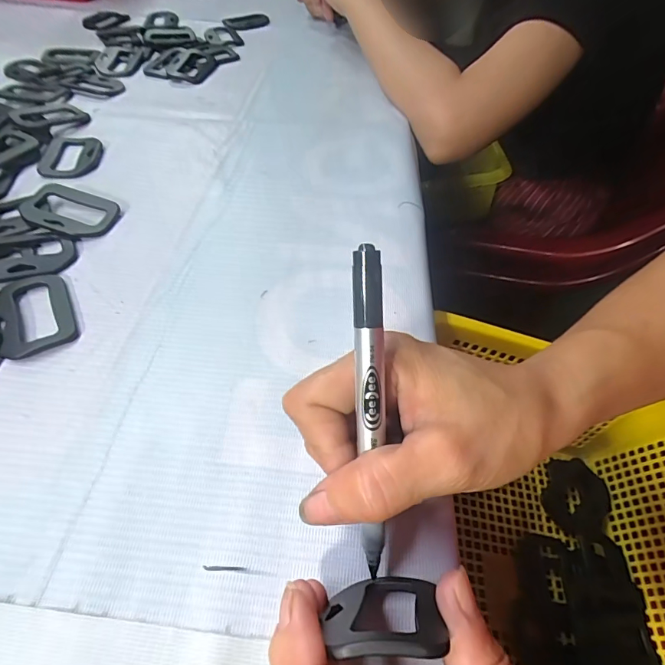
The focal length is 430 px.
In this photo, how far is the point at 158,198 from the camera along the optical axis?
1.097 ft

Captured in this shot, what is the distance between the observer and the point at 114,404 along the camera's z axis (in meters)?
0.221

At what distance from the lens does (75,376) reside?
0.231m

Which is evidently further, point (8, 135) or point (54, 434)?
point (8, 135)

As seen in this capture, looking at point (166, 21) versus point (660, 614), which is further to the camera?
point (166, 21)

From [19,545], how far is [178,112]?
0.396 meters

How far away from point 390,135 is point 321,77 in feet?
0.468

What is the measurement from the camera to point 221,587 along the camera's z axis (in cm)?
17.0

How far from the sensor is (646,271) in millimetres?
253

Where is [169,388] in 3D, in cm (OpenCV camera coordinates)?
(-8.6, 3.0, 22.9)

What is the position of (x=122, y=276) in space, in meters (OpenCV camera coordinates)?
(-0.135, -0.036, 0.279)

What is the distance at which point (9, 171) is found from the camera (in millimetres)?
342

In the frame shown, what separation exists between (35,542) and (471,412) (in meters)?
0.184

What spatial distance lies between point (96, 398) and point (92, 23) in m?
0.554

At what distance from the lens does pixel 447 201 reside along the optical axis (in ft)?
2.222

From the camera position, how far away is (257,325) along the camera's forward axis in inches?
10.12

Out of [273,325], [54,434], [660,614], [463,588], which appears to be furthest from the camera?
[660,614]

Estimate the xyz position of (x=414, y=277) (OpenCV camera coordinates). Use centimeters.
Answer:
(5.5, -3.7, 28.8)

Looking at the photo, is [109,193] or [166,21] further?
[166,21]

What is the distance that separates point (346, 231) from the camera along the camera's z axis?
310mm

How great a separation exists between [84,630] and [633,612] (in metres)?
0.344

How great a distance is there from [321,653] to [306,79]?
1.676ft

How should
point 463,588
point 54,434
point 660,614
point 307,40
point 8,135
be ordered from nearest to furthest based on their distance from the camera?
point 463,588 → point 54,434 → point 660,614 → point 8,135 → point 307,40
